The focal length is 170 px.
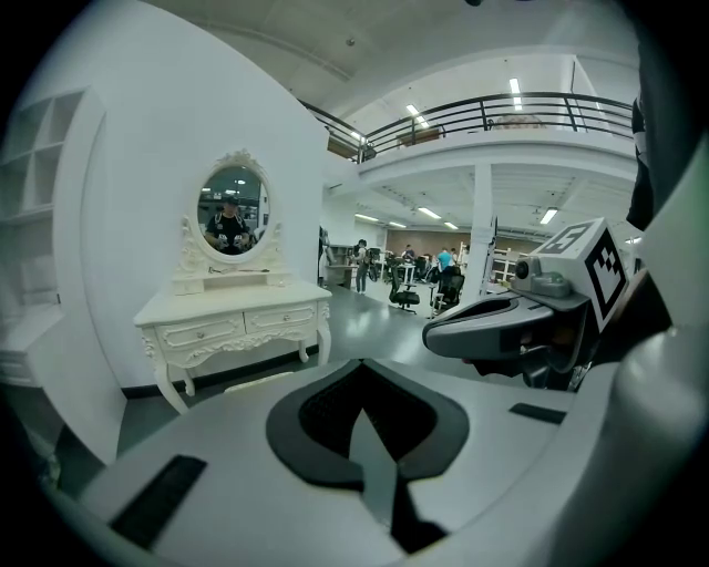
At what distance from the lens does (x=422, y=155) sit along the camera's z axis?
7.162ft

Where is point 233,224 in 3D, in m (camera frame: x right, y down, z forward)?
(-0.776, -0.358, 0.876)

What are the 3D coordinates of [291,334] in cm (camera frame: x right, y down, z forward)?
(-36.9, 30.3, 88.2)

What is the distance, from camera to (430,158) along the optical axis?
2.116 m

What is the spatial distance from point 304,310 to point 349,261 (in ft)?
10.860

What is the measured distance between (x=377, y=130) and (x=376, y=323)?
3.539 m

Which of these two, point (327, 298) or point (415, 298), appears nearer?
point (327, 298)

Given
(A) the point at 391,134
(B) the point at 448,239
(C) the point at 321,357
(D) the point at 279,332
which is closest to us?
(D) the point at 279,332

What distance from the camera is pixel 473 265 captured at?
1840mm

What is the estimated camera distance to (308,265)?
49.88 inches

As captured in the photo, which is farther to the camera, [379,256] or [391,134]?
[379,256]

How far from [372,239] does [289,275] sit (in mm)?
3526

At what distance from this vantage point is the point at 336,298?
3153 millimetres

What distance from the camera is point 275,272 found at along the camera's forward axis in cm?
102.8

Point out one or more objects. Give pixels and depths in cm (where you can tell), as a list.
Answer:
- table [233,321]: 66.1 cm
- stool [260,381]

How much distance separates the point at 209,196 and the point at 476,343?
1278mm

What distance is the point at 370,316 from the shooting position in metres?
2.599

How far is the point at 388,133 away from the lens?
256.7cm
